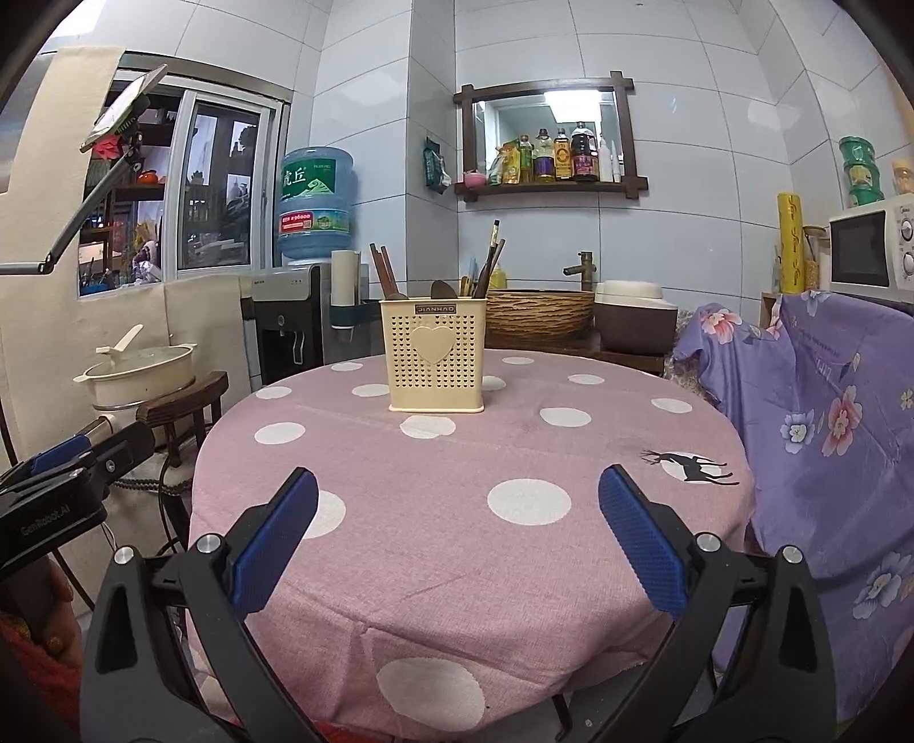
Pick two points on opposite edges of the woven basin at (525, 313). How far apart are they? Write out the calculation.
True span ≈ 13.9 cm
Edges: (540, 290), (540, 339)
Apparent span = 339 − 290 = 49 px
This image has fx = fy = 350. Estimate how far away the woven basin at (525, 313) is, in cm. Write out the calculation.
Distance from the camera = focal length × true span ÷ apparent span = 350 × 13.9 ÷ 49 = 99.3 cm
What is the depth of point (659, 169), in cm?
101.5
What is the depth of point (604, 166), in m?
1.037
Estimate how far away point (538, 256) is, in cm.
130.9
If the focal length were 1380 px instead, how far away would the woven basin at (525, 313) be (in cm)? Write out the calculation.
Distance from the camera = focal length × true span ÷ apparent span = 1380 × 13.9 ÷ 49 = 391.5 cm
